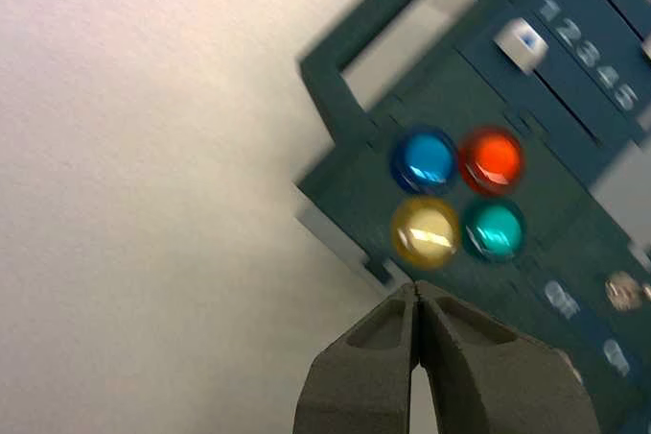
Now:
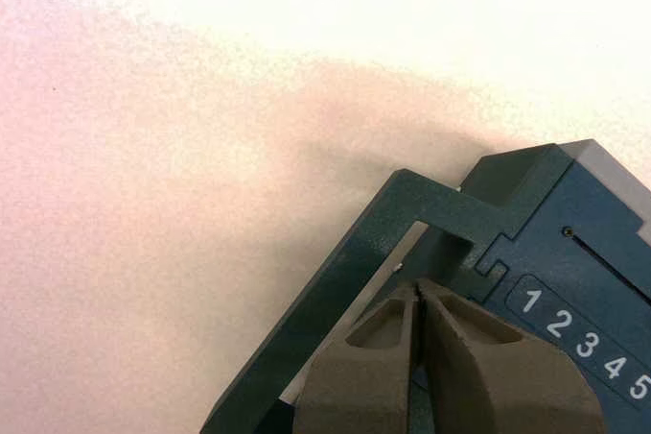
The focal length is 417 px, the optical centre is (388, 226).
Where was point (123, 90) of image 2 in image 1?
out of view
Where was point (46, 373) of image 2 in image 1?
[142, 108]
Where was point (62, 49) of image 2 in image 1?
out of view
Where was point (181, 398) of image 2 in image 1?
[251, 151]
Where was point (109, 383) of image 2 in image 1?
[193, 126]
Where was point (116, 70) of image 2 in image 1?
out of view
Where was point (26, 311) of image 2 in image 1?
[134, 51]
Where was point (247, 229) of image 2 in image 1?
[327, 16]
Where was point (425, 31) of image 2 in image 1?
out of view
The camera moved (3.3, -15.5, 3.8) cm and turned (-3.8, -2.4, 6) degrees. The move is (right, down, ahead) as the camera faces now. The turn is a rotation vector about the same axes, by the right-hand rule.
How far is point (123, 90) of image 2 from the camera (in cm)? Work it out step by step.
Same point in image 1: out of view, so can't triangulate
Depth ≈ 21.5 cm
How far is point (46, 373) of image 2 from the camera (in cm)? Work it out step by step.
Same point in image 1: (142, 108)
Lens distortion: small
Without the rotation = (142, 108) rotated by (3.8, 2.4, -6) degrees = (148, 106)
Parallax in y = 106 − 373 = -267 px
Pixels from centre = 106 − 226 = -120 px
Depth = (focal length × move down − pixels from centre × move ahead) ÷ parallax = (417 × (-15.5) − (-120) × 3.8) ÷ (-267) = (-6463.5 − (-456)) ÷ (-267) = -6007.5 ÷ (-267) = 22.5 cm
